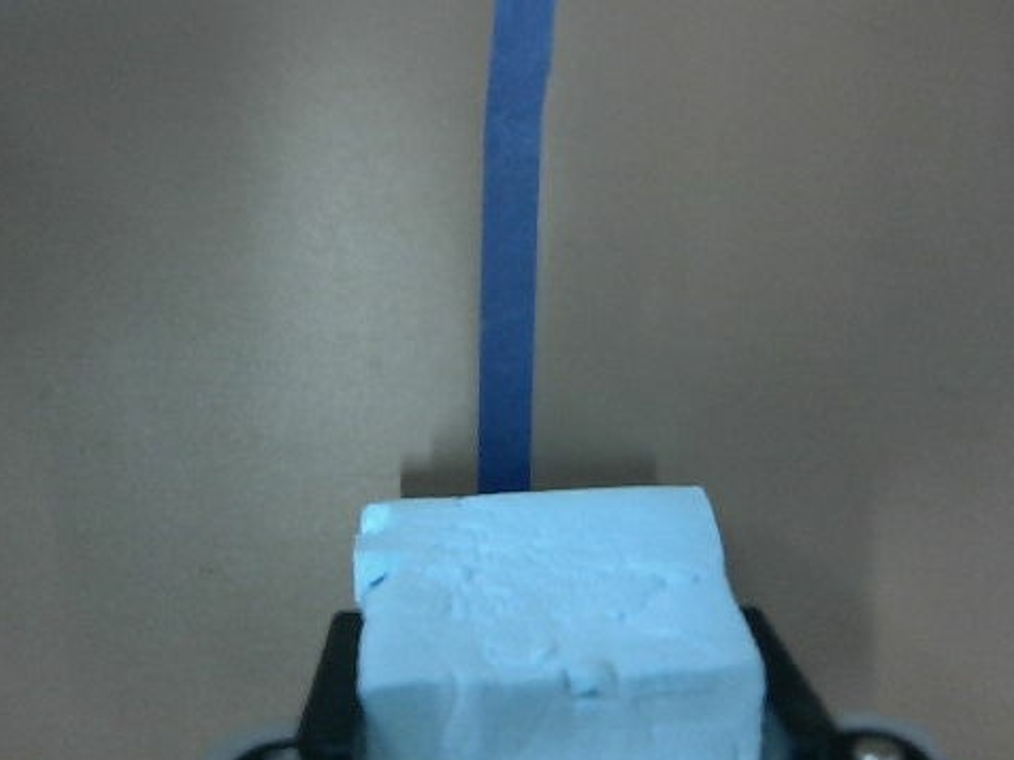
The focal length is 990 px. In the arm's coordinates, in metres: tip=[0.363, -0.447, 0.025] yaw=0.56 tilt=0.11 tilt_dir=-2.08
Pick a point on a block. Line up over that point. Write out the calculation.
Block: at (561, 663)
Where the gripper would land: (545, 663)
Error right in the image ≈ 0.003 m
Error up in the image ≈ 0.012 m
Image right, in the arm's axes = (cos(yaw), sin(yaw)) = (cos(0.56), sin(0.56)) = (0.847, 0.531)
Image up, in the arm's axes = (-sin(yaw), cos(yaw)) = (-0.531, 0.847)
Move = error right · image right + error up · image up = 0.003 · (0.847, 0.531) + 0.012 · (-0.531, 0.847) = (-0.004, 0.012) m
New position = tip + move = (0.363, -0.447) + (-0.004, 0.012) = (0.359, -0.435) m
Length of the move = √((-0.004)² + 0.012²) = 0.013 m
Lined up before moving (within 0.02 m)? 0.013 < 0.02, so yes
